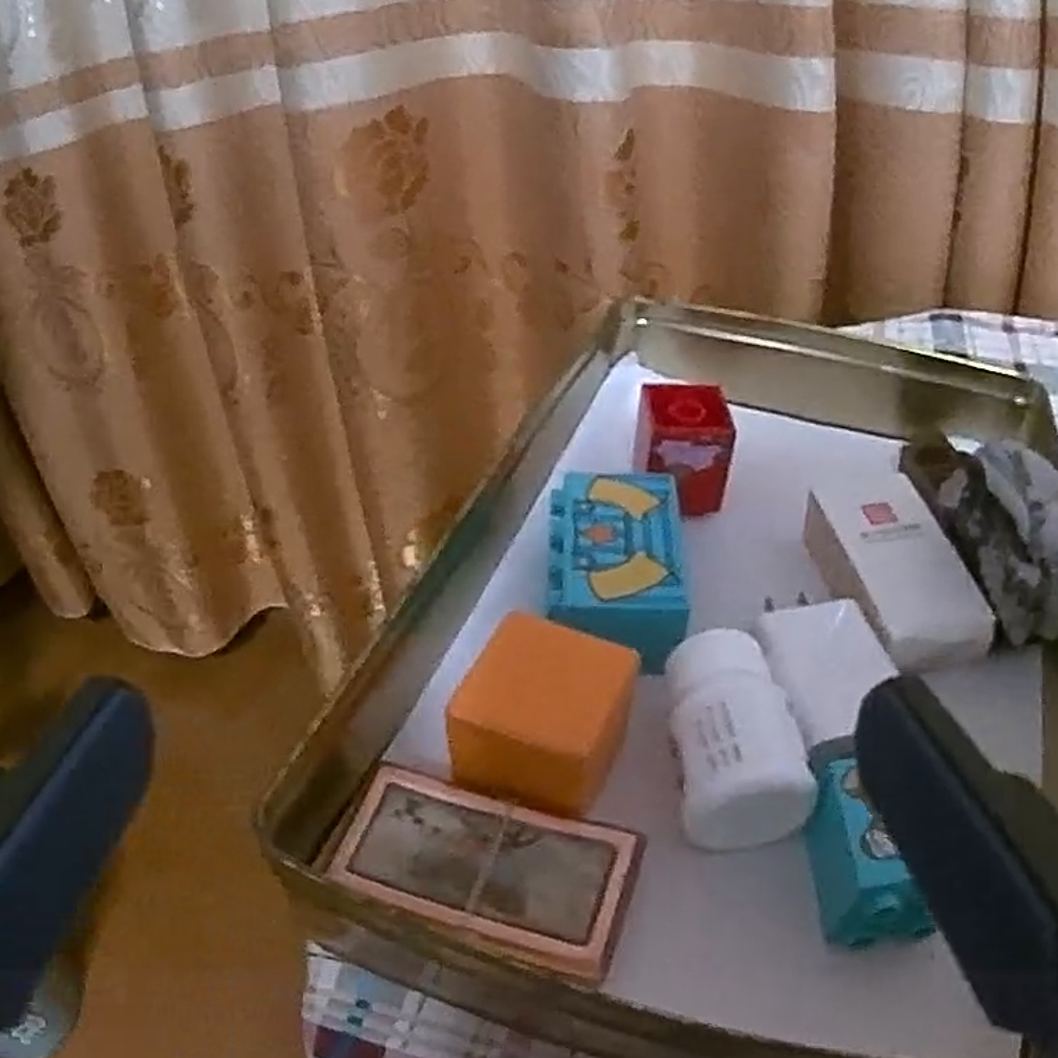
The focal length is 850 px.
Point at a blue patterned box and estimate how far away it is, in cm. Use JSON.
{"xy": [615, 559], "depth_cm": 25.5}
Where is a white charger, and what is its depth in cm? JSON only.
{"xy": [818, 652], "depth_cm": 23.1}
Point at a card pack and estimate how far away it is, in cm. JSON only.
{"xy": [481, 855], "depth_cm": 18.6}
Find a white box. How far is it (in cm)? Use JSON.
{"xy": [898, 577], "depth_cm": 25.0}
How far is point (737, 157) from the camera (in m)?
0.524
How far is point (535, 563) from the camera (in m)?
0.294
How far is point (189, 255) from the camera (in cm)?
66.3
